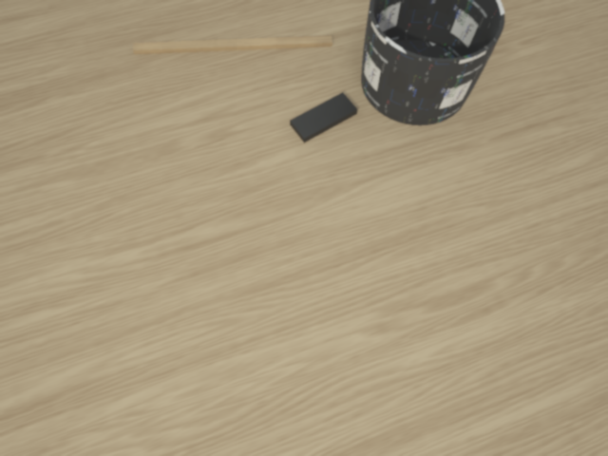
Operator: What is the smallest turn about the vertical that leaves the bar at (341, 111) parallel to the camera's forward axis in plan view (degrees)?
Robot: about 56°
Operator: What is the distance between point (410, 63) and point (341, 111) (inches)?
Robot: about 4 inches
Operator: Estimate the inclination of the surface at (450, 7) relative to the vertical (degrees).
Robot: about 1°
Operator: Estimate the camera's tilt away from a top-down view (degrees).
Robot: about 24°
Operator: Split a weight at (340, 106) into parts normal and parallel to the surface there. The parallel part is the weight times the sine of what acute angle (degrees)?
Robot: about 0°
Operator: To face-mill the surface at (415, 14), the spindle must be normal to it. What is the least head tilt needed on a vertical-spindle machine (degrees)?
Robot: about 88°
